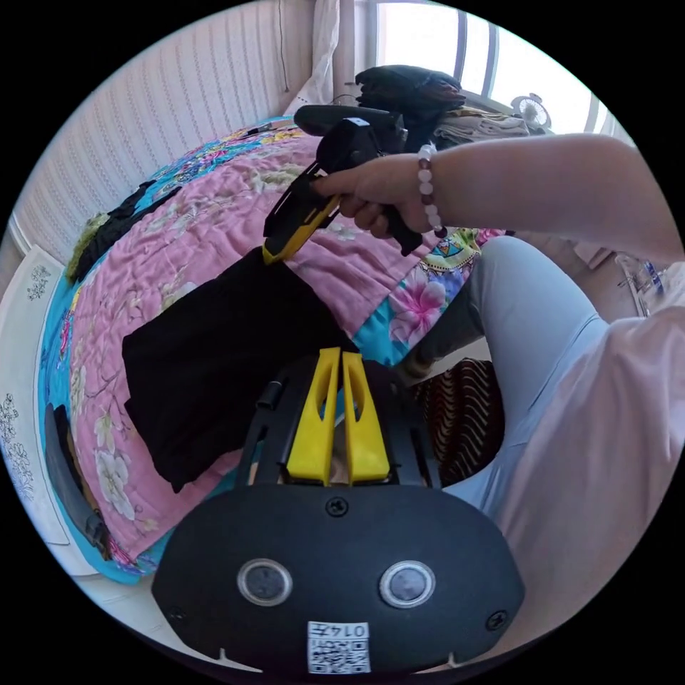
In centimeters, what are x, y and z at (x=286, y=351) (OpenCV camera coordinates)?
(-7.2, 0.3, 23.5)

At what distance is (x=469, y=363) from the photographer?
32.4cm

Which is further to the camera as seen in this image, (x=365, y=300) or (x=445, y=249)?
(x=445, y=249)

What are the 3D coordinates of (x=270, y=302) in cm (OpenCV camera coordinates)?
(-10.0, -6.2, 25.0)

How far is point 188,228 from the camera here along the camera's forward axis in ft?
1.19

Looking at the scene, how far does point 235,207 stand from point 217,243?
0.546ft

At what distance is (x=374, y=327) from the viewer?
28.6cm

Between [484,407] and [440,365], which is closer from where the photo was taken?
[484,407]

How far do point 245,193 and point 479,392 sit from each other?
0.71 metres

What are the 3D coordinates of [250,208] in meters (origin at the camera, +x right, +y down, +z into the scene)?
(-0.229, -0.335, 0.377)

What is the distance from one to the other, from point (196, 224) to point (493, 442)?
2.517ft

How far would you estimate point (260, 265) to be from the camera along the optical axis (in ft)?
0.84

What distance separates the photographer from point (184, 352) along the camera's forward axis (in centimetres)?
21.0

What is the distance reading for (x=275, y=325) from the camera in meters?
0.24

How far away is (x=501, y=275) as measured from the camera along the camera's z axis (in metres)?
0.32

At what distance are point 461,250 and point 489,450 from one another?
0.38 metres

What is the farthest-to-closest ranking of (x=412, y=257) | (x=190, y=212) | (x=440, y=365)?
(x=440, y=365)
(x=190, y=212)
(x=412, y=257)

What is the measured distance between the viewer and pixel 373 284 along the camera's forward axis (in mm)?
285

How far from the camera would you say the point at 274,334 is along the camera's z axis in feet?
0.78

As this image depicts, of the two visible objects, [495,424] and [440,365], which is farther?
[440,365]

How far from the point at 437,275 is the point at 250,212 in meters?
0.43

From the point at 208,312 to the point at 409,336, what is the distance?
11.90 inches

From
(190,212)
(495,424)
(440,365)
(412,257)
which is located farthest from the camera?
(440,365)
